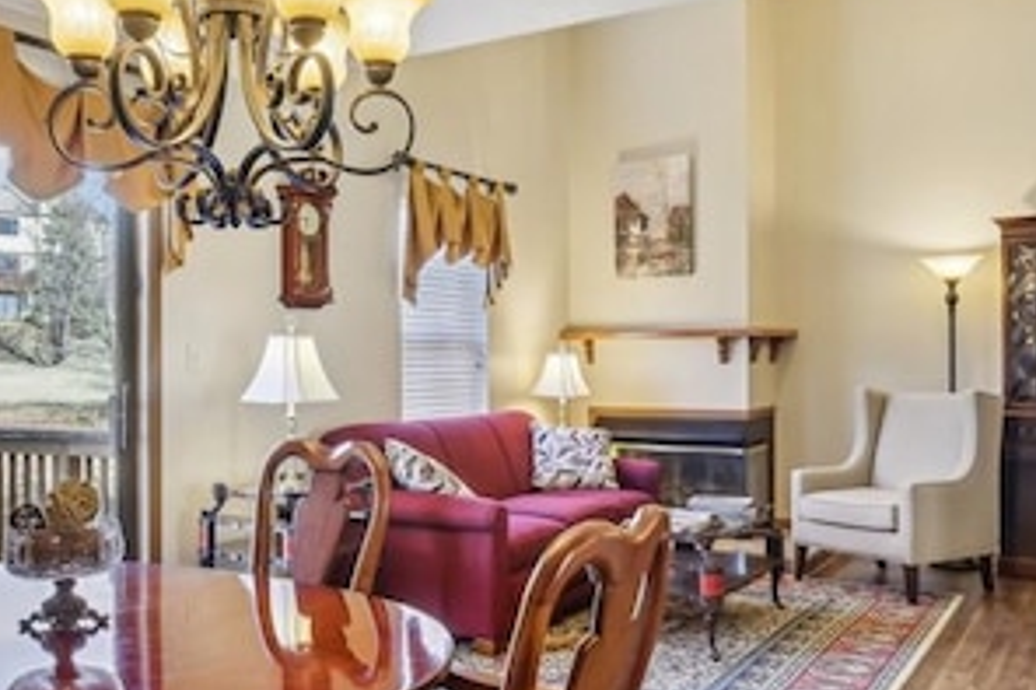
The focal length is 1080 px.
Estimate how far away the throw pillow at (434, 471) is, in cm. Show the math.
Endpoints: (383, 448), (476, 495)
Physical span: about 43.8 cm
Span in pixels = sqrt((476 - 383)^2 + (495 - 448)^2) = 104 px
Distance from the camera = focal length * physical span / span in pixels = 1080 * 43.8 / 104 = 454.8 cm
